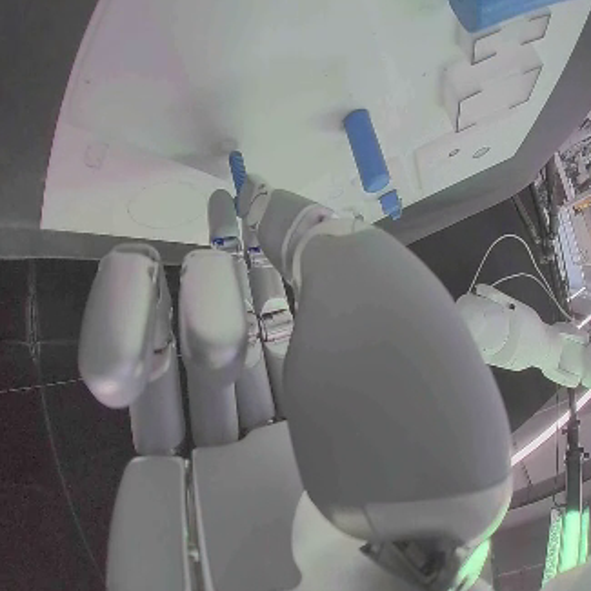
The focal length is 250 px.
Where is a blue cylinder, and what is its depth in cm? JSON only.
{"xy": [359, 126], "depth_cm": 13.2}
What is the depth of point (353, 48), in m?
0.10
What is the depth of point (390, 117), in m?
0.16
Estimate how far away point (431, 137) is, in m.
0.19
